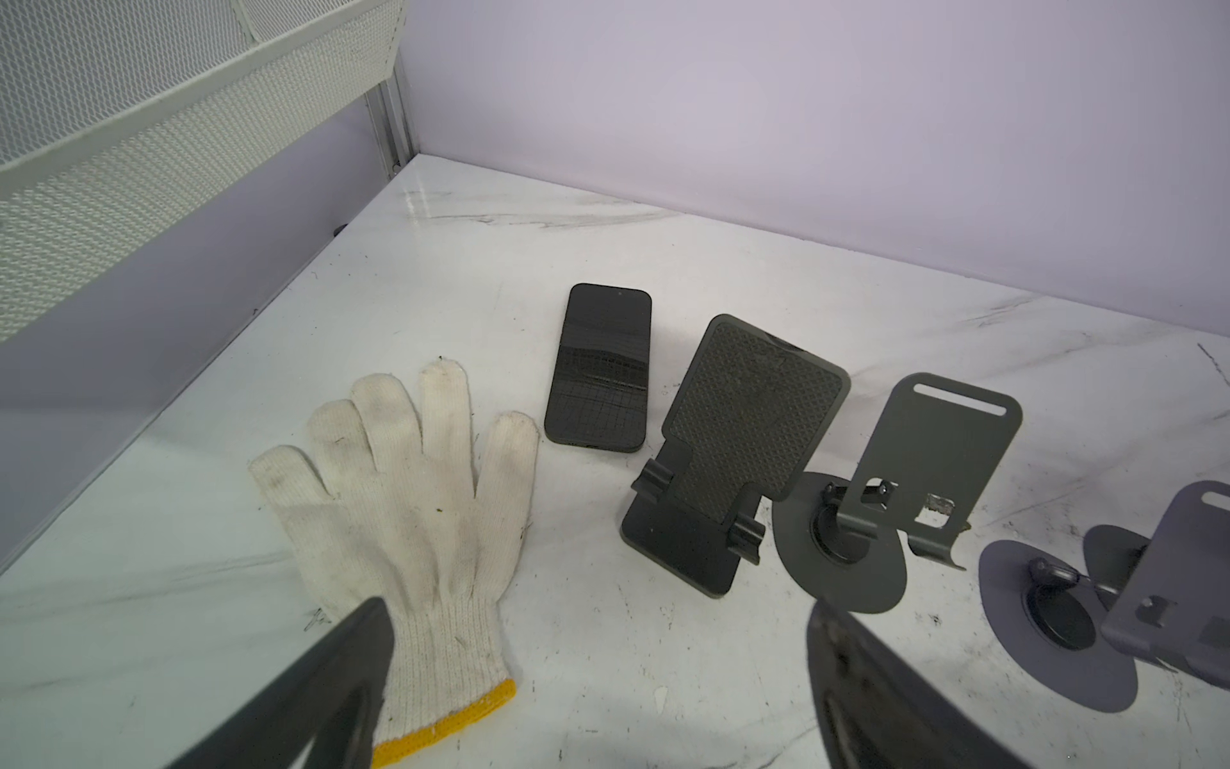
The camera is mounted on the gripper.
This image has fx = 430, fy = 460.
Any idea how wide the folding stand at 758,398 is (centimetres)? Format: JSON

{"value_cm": 7.0}

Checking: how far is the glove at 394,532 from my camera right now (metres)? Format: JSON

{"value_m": 0.248}

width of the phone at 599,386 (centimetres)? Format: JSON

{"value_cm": 7.3}

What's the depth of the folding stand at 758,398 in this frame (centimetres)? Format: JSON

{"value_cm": 21.4}

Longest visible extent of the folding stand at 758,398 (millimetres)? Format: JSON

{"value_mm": 138}

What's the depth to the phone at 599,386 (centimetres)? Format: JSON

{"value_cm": 33.0}

